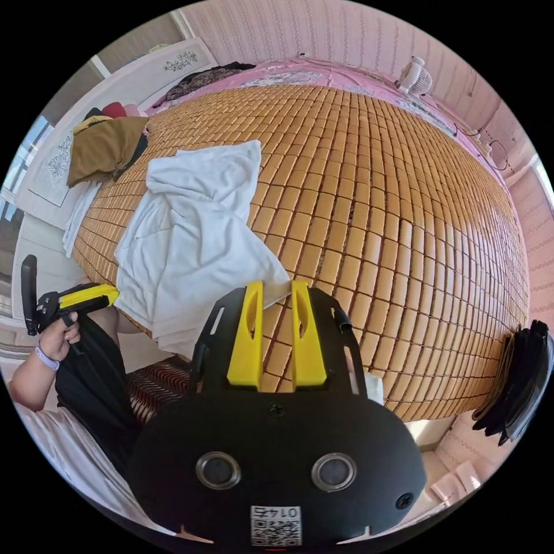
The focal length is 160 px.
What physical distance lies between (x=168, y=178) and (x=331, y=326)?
35.0 cm

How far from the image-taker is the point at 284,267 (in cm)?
18.6

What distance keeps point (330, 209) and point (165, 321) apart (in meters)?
0.264

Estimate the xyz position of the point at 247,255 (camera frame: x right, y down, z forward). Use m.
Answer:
(-0.034, -0.031, 0.186)

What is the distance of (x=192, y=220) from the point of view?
0.206 metres

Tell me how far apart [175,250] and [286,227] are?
6.19 inches

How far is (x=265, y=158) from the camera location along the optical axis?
223mm

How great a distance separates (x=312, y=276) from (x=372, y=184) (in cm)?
16.8

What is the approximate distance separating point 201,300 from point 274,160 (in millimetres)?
239

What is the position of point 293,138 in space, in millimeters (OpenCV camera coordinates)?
(30, -263, 229)

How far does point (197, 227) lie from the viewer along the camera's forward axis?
7.99 inches

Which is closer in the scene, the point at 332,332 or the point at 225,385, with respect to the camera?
the point at 225,385

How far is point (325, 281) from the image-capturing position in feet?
0.577

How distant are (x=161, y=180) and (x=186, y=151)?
0.084m

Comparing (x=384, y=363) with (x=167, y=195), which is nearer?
(x=384, y=363)

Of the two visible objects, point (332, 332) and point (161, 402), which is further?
point (161, 402)

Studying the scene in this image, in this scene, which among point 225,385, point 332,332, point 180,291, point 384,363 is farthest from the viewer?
point 180,291

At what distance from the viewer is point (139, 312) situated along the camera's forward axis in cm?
19.9

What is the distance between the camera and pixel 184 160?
0.764 feet

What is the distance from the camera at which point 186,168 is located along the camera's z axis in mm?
229

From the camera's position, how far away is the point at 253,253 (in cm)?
18.5

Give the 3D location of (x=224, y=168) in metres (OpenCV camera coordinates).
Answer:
(-0.086, -0.186, 0.219)

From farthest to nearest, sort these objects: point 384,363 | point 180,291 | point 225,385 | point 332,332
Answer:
point 180,291 > point 384,363 > point 332,332 > point 225,385
